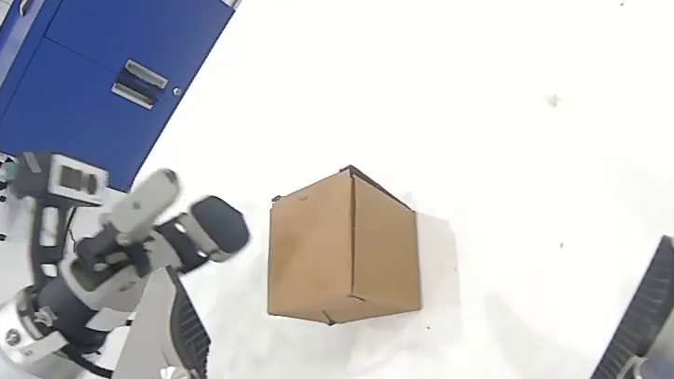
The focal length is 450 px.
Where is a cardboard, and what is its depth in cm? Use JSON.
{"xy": [340, 238], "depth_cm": 28.7}
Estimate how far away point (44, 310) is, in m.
0.291
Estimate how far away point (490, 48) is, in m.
0.357
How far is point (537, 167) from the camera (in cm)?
30.8
